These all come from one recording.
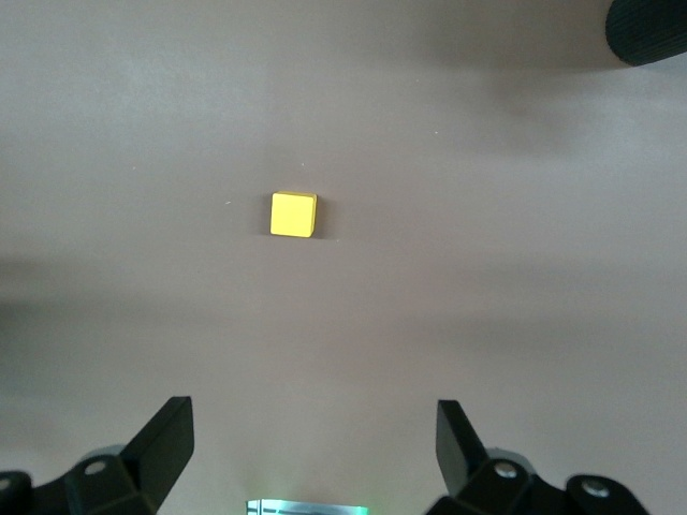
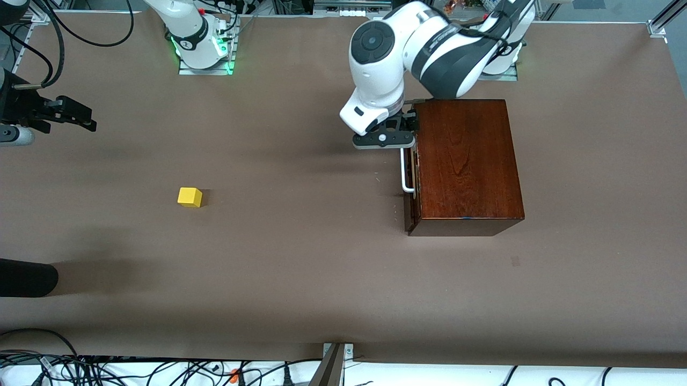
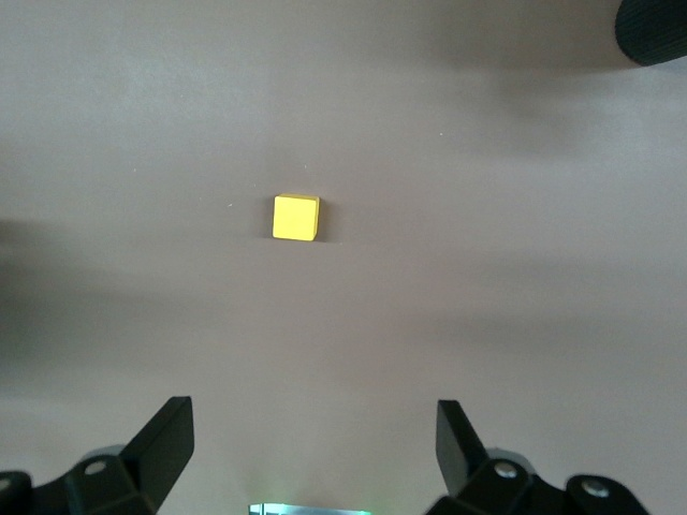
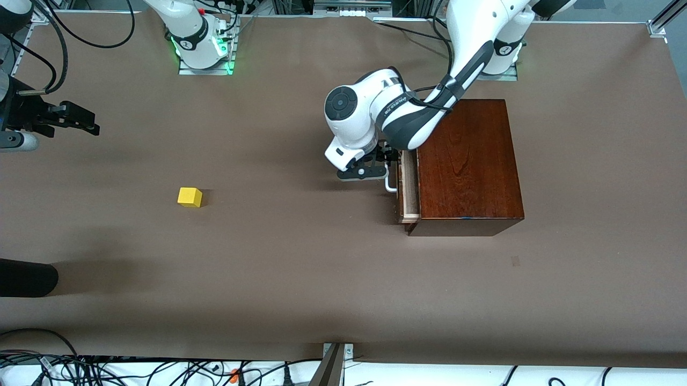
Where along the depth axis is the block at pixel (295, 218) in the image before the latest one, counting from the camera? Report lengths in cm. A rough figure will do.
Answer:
50 centimetres.
